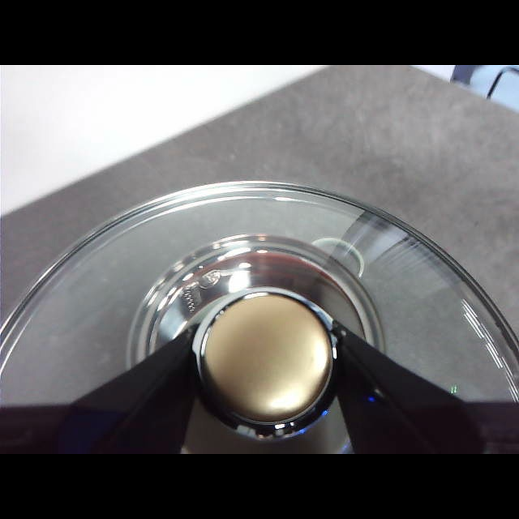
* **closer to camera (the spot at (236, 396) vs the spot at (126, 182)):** the spot at (236, 396)
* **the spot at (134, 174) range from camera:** 706 mm
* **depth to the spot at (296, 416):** 101 mm
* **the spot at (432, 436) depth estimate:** 68 mm
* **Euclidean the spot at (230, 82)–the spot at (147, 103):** 200 mm
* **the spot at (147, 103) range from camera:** 684 mm
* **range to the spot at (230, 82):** 791 mm
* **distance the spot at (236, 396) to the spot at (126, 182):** 668 mm
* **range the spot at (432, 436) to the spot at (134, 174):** 724 mm
